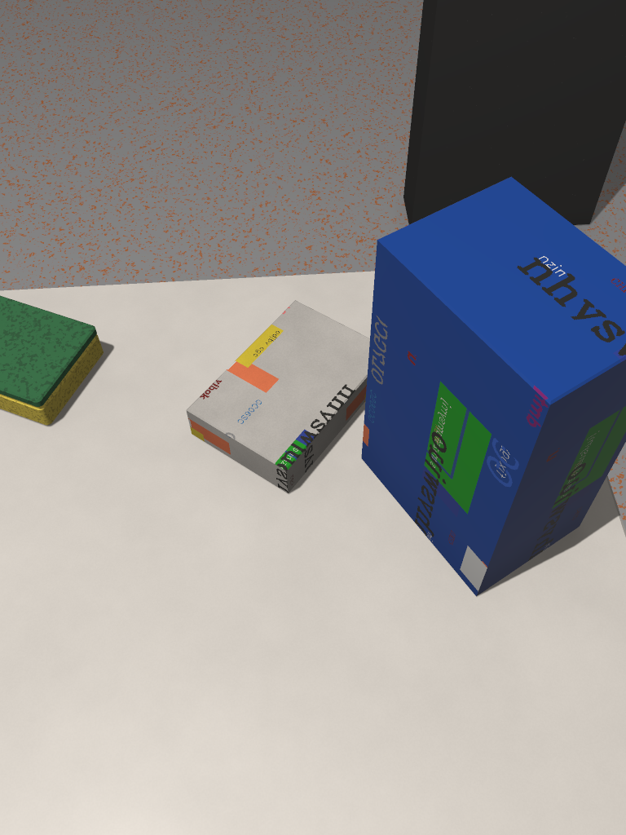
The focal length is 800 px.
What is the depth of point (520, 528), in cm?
34.5
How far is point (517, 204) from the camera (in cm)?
31.7
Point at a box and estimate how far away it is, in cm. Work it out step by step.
Position in the image: (285, 395)
Edges: (231, 458), (343, 325)
Apparent size = sqrt((343 - 231)^2 + (458 - 325)^2) = 174 px
Actual size: about 10.1 cm
Depth = focal length * actual size / apparent size = 800 * 10.1 / 174 = 46.4 cm
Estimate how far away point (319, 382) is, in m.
0.43
